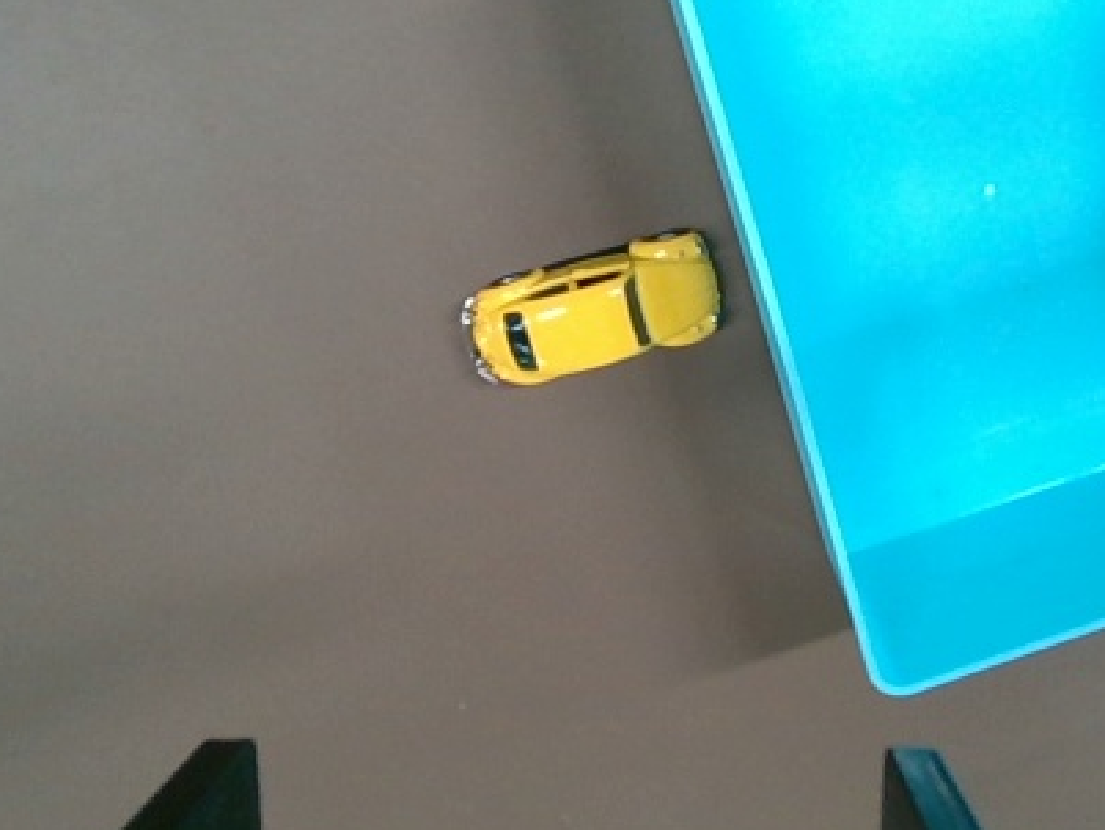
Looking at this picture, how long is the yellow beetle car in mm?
109 mm
